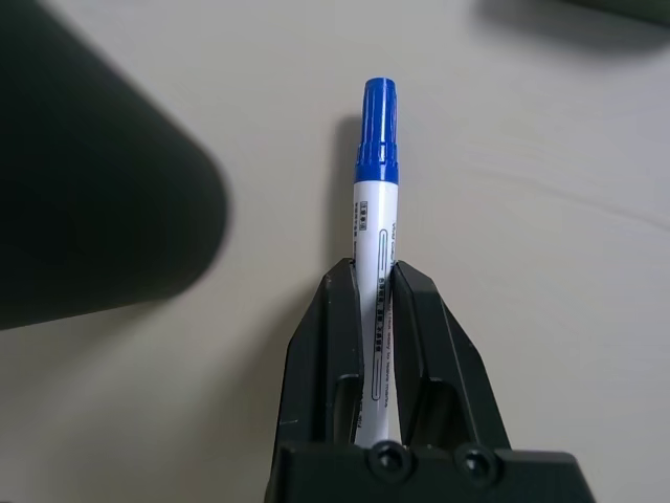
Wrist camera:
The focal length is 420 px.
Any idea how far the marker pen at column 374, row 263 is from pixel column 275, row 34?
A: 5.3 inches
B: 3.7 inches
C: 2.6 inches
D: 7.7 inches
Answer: B
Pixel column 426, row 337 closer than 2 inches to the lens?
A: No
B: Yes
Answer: A
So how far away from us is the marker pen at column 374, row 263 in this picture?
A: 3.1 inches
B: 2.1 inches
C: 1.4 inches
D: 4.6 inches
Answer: D
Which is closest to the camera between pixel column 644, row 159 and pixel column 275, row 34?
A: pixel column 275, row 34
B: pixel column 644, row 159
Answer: B
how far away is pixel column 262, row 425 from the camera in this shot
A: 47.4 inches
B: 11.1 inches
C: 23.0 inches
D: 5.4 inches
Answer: D
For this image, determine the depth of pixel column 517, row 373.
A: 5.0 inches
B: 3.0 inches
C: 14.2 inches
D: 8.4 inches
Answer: A
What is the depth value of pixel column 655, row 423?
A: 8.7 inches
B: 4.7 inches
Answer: B
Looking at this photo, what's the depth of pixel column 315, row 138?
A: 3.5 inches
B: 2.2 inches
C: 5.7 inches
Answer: C
